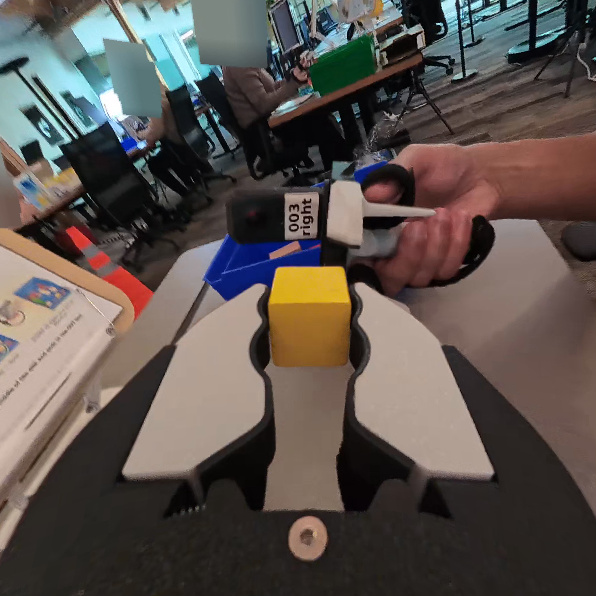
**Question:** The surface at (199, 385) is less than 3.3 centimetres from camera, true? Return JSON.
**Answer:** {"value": false}

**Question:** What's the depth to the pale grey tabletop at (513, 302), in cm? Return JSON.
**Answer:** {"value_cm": 35.3}

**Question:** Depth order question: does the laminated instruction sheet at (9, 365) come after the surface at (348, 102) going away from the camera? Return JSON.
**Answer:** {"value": false}

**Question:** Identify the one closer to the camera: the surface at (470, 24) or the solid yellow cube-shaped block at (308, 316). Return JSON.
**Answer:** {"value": "solid yellow cube-shaped block at (308, 316)"}

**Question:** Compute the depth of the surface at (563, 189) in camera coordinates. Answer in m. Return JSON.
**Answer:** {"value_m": 0.260}

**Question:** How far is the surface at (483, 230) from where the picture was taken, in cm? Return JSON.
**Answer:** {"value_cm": 21.9}

